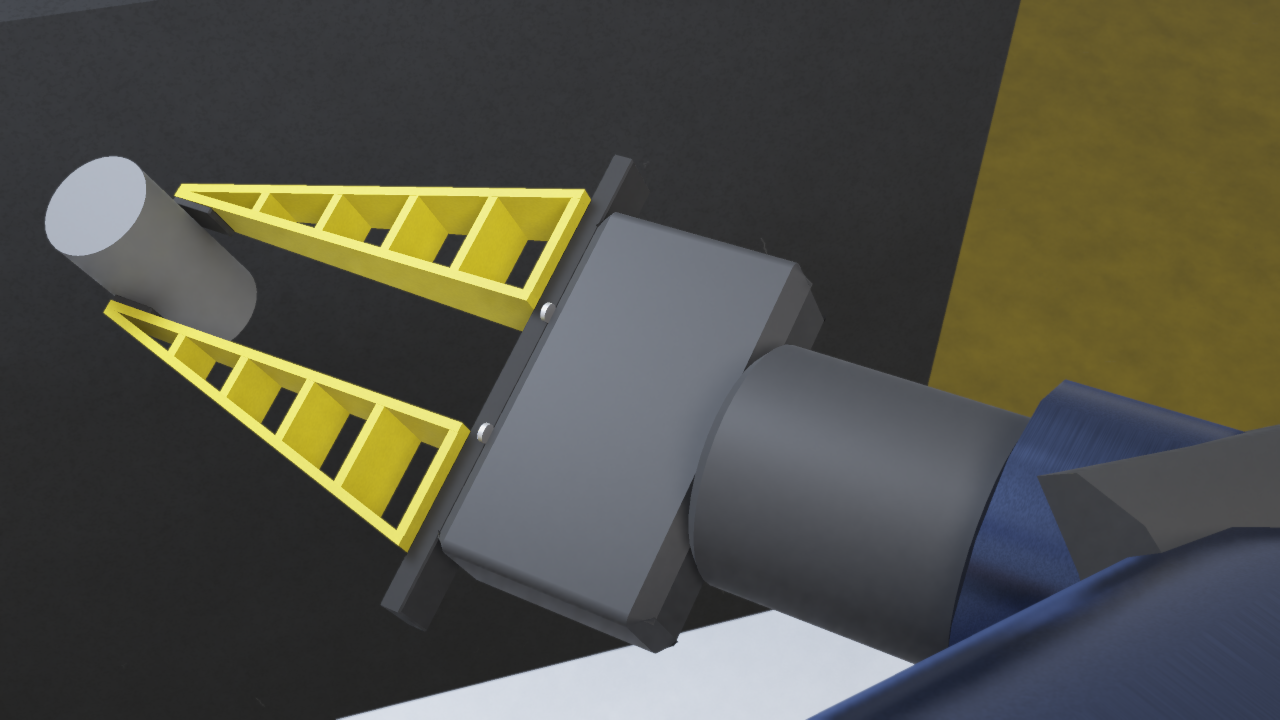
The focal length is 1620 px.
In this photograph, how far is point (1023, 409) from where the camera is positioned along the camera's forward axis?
6.524ft

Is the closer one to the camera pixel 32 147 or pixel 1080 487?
pixel 1080 487

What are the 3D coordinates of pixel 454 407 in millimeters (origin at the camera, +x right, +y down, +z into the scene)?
(-109, 28, 956)

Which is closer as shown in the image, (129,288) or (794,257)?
(129,288)

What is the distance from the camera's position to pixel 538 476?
14.80 inches

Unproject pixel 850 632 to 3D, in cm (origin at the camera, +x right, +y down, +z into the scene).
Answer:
(4.5, 5.8, 34.8)

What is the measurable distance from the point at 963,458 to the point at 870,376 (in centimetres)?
3.3

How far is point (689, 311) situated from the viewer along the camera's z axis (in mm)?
383

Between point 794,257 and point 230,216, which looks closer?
point 230,216

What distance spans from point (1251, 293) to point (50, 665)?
1668 millimetres

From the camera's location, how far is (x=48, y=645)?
3.250 feet

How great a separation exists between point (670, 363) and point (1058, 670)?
0.596 ft

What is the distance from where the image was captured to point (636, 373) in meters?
0.38

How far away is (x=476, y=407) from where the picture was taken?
3.156 feet

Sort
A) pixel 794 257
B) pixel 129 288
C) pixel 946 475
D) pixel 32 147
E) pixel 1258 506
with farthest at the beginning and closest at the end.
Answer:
pixel 794 257, pixel 32 147, pixel 129 288, pixel 946 475, pixel 1258 506

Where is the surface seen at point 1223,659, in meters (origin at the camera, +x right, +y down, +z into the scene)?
(0.078, 0.040, 0.218)

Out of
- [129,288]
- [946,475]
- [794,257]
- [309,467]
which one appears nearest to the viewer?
[946,475]

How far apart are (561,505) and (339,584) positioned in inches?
27.51

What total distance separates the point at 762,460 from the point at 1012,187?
2.03m

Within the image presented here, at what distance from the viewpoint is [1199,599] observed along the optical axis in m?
0.24

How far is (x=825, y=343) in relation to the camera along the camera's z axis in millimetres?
1023

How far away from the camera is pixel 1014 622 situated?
9.48 inches

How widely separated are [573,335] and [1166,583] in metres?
0.18
